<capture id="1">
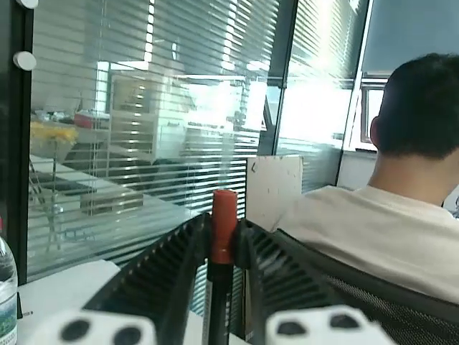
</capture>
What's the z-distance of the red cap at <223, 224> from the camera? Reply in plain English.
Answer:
The scene depth at the red cap at <223, 224> is 130 millimeters.
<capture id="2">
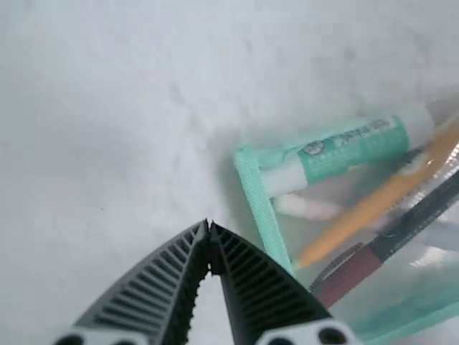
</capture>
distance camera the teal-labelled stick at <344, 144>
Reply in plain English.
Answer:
Looking through the camera, the teal-labelled stick at <344, 144> is about 158 millimeters away.
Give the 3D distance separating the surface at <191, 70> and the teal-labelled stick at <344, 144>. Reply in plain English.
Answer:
Taking depth into account, the surface at <191, 70> and the teal-labelled stick at <344, 144> are 82 millimeters apart.
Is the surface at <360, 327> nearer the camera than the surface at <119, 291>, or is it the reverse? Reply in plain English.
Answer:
Measured from the camera, the closer of the surface at <360, 327> and the surface at <119, 291> is the surface at <119, 291>.
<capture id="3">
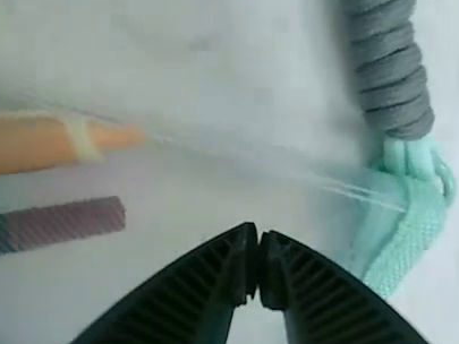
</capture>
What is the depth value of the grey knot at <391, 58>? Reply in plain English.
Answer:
The z-distance from the camera to the grey knot at <391, 58> is 147 millimeters.
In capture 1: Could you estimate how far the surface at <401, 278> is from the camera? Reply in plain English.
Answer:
The camera's distance to the surface at <401, 278> comes out to 461 millimeters.
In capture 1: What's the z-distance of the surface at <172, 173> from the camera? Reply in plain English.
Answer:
The z-distance from the camera to the surface at <172, 173> is 916 millimeters.
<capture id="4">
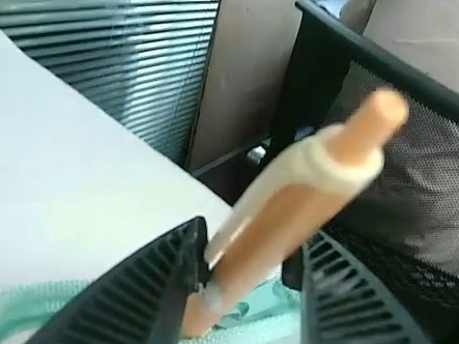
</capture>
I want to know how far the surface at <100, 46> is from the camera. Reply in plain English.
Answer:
In camera coordinates, the surface at <100, 46> has a depth of 904 millimeters.
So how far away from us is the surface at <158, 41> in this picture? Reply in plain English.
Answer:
The surface at <158, 41> has a depth from the camera of 1029 millimeters.
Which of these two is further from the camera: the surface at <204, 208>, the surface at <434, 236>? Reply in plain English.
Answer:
Comparing the surface at <204, 208> with the surface at <434, 236>, the object at greater depth is the surface at <434, 236>.
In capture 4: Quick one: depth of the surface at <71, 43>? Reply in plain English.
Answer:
The surface at <71, 43> lies at roughly 845 millimeters from the camera.
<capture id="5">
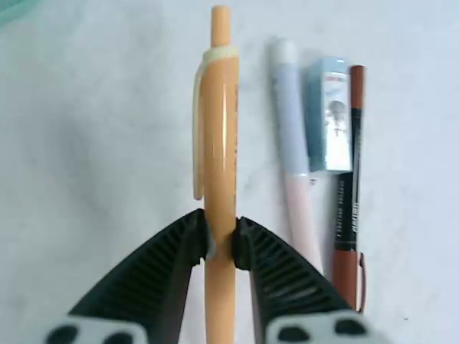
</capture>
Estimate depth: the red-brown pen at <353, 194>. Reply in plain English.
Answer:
The distance between the lens and the red-brown pen at <353, 194> is 180 millimeters.
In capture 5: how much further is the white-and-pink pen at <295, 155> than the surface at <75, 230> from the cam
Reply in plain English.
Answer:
From the viewpoint, the white-and-pink pen at <295, 155> is farther than the surface at <75, 230> by approximately 25 millimeters.
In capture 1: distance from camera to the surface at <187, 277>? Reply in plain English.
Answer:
From where the picture was taken, the surface at <187, 277> is about 104 millimeters away.
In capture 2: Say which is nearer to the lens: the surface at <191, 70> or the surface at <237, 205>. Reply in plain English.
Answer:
The surface at <191, 70> and the surface at <237, 205> differ in depth, and the closer of them is the surface at <191, 70>.
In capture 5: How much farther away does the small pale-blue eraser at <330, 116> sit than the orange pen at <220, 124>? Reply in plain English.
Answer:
Taking the orange pen at <220, 124> as the reference, the small pale-blue eraser at <330, 116> is farther away by 55 millimeters.
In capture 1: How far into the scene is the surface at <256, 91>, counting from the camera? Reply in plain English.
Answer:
The surface at <256, 91> sits 1189 millimeters from the camera.
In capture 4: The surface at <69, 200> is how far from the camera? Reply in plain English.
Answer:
The scene depth at the surface at <69, 200> is 441 millimeters.
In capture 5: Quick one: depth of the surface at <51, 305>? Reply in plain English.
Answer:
The camera sees the surface at <51, 305> at a depth of 145 millimeters.
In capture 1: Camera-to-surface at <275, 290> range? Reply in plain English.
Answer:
Looking through the camera, the surface at <275, 290> is about 90 millimeters away.
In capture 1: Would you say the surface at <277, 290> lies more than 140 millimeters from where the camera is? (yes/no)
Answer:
No.
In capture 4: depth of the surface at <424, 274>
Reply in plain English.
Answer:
From where the picture was taken, the surface at <424, 274> is about 746 millimeters away.
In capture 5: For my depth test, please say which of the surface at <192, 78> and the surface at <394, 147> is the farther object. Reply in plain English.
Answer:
Measured from the camera, the farther of the surface at <192, 78> and the surface at <394, 147> is the surface at <394, 147>.
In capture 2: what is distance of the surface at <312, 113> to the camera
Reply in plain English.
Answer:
Along the camera's viewing axis, the surface at <312, 113> is 164 millimeters out.
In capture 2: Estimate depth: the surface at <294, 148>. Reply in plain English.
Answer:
Relative to the camera, the surface at <294, 148> sits at a depth of 160 millimeters.
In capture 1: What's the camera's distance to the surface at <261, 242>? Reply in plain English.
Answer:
From the lens, the surface at <261, 242> is about 114 millimeters away.
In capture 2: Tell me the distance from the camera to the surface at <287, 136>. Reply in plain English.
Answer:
The distance from the camera to the surface at <287, 136> is 169 millimeters.
